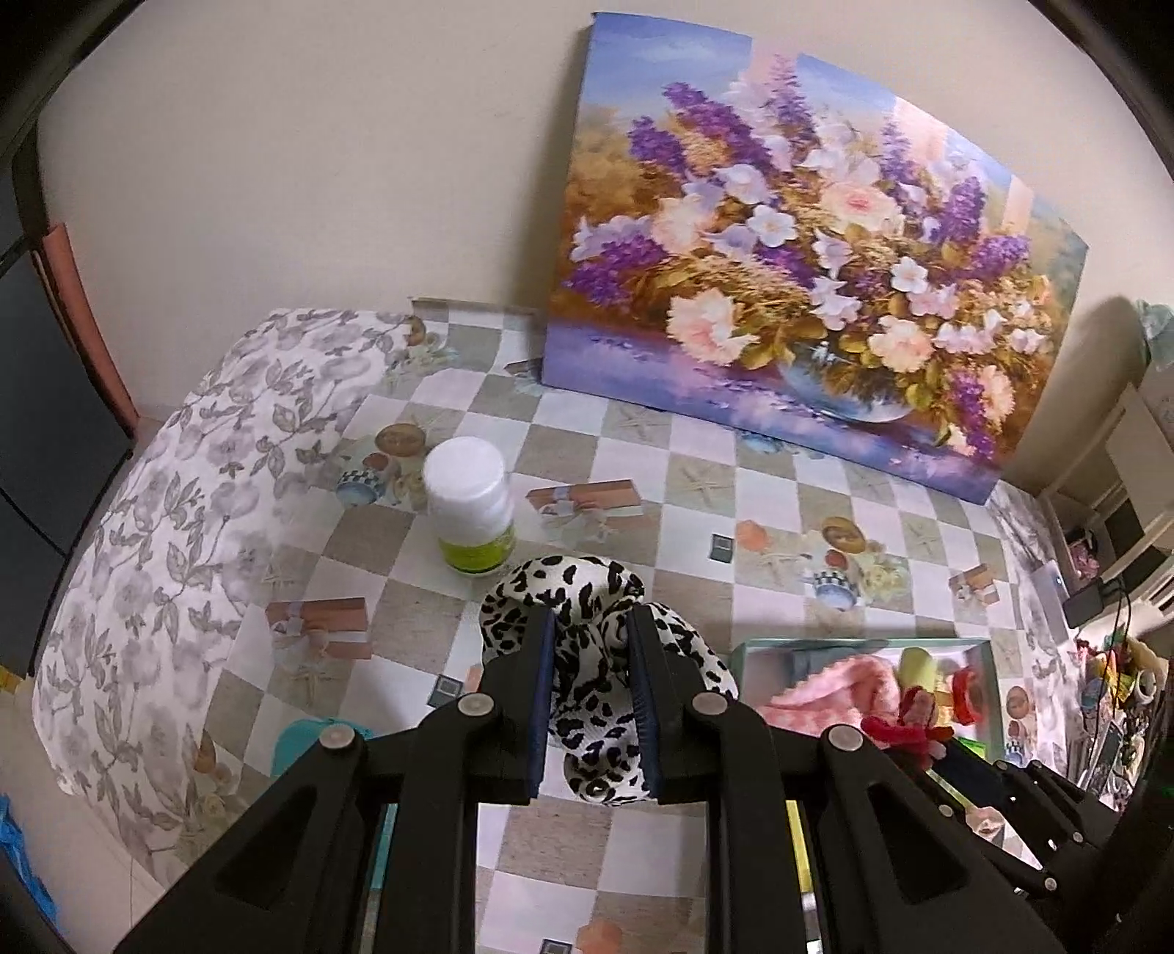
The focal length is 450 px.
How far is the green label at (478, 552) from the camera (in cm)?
32.6
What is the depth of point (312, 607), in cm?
29.9
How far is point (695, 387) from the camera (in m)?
0.426
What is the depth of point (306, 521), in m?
0.341
